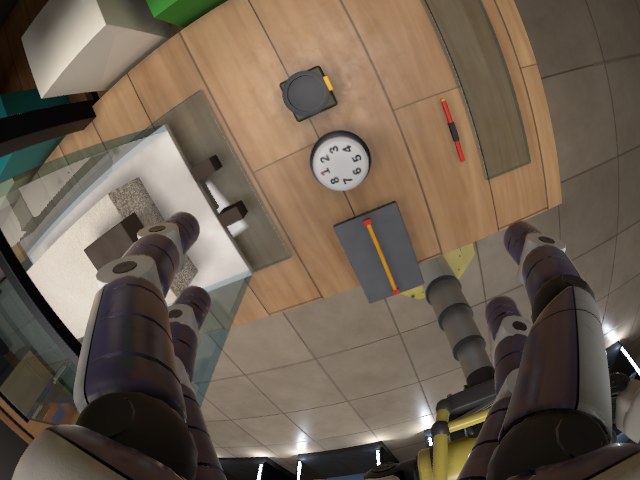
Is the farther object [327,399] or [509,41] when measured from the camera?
[327,399]

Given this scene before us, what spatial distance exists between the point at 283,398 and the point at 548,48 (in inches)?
120.79

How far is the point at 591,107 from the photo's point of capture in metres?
1.142

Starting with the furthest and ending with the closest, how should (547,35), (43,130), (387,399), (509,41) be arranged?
1. (387,399)
2. (547,35)
3. (509,41)
4. (43,130)

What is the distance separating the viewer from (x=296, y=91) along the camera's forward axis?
459mm

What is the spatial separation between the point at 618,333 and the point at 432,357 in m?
2.300

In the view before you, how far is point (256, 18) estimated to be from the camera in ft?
1.470

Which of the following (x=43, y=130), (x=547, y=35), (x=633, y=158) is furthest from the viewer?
(x=633, y=158)

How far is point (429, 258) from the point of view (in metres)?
0.659

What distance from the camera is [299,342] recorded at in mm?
1976

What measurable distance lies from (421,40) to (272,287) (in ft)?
2.051

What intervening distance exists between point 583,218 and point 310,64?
6.582 feet

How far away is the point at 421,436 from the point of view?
8.589 feet

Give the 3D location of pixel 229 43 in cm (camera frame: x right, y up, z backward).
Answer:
(-17.1, 37.1, -47.1)

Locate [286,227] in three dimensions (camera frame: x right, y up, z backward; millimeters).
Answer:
(-71, 27, -640)

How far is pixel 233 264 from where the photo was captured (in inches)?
25.98

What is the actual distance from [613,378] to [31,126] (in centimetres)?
149.3

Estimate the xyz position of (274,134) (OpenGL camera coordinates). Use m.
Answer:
(-0.087, 0.202, -0.552)

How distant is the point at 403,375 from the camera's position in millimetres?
2112

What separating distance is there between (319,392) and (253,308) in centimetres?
184.0

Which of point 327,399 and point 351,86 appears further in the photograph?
point 327,399

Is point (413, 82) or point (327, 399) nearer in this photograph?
point (413, 82)

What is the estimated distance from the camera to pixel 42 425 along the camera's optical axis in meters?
2.107
